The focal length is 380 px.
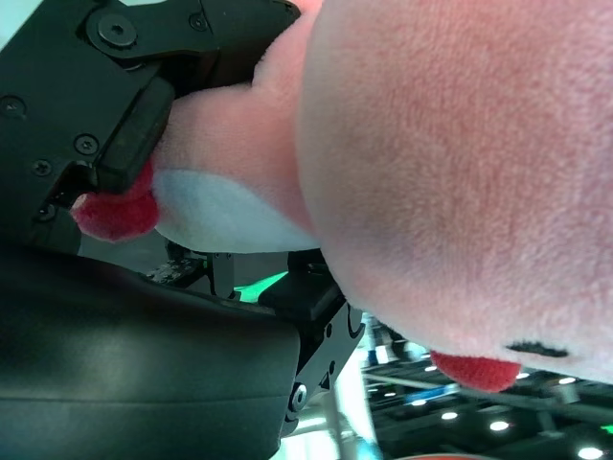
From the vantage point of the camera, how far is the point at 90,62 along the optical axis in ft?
0.210

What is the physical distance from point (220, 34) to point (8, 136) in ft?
0.135

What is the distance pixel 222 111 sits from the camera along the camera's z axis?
2.96 inches

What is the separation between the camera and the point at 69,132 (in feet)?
0.200

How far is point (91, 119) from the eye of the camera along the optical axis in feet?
0.205

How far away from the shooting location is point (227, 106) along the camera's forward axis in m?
0.075

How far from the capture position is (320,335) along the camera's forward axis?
0.113 m

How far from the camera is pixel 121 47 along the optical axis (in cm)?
6.6

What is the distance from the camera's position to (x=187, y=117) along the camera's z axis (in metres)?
0.076

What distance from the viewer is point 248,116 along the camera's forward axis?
7.4cm

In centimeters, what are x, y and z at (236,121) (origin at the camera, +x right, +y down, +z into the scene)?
(-1.4, -2.2, 7.4)

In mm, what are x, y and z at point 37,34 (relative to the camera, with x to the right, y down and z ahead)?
(-45, -33, 62)

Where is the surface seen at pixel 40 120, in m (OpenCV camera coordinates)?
(-0.043, -0.018, 0.060)

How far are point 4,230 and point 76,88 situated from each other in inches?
1.00

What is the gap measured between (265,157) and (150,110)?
22 mm

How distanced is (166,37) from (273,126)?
2.6 centimetres

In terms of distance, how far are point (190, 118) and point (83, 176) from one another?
0.023 metres
